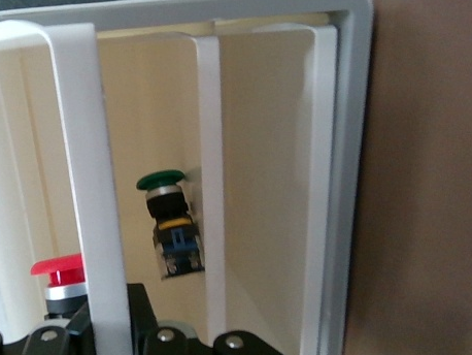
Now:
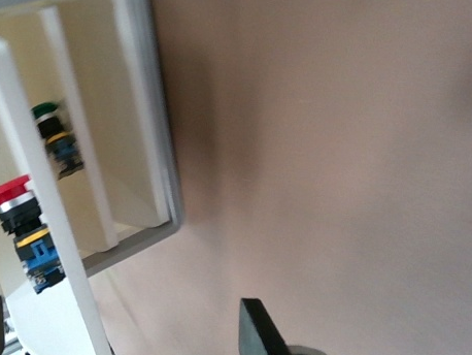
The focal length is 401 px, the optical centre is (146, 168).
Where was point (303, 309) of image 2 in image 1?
out of view
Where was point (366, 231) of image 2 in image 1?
out of view
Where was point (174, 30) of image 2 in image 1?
[416, 102]
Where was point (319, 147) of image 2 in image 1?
out of view
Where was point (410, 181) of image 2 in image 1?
out of view
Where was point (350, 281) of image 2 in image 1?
out of view
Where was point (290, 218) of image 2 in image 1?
out of view
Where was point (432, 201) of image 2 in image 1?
out of view
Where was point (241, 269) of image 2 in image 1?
out of view
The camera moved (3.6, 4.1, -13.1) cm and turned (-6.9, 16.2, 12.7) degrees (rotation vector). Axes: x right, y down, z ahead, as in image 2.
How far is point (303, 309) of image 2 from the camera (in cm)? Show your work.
Match in image 1: out of view, so can't triangulate
Estimated depth ≈ 31.8 cm
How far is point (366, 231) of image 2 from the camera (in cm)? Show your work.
Match in image 1: out of view, so can't triangulate
Estimated depth ≈ 23.5 cm
